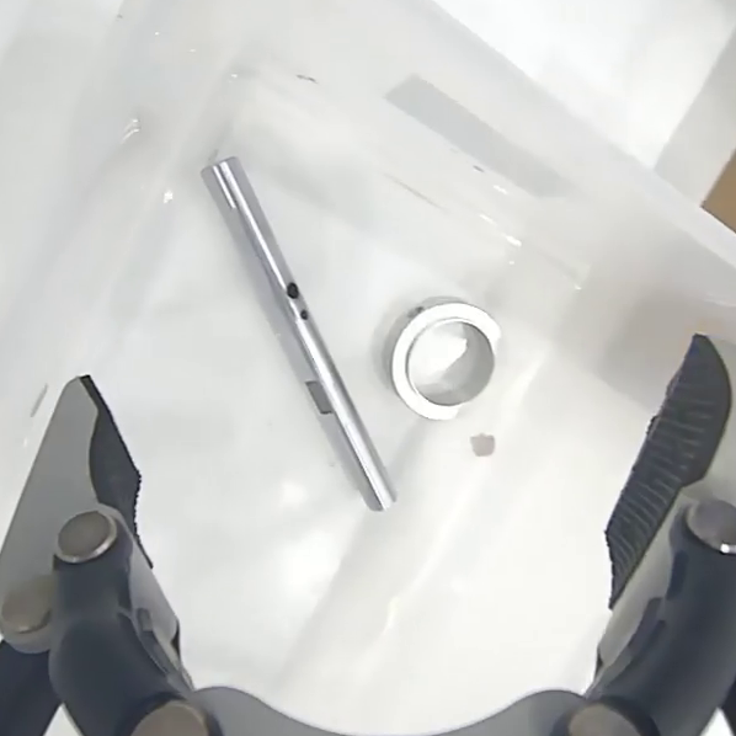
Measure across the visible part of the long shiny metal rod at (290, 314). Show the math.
Actual size: about 15.8 cm
Edges: (219, 162), (382, 509)
Apparent size = sqrt((382 - 219)^2 + (509 - 162)^2) = 383 px
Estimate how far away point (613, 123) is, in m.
0.25
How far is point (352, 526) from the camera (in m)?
0.27
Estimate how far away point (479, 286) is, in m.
0.25
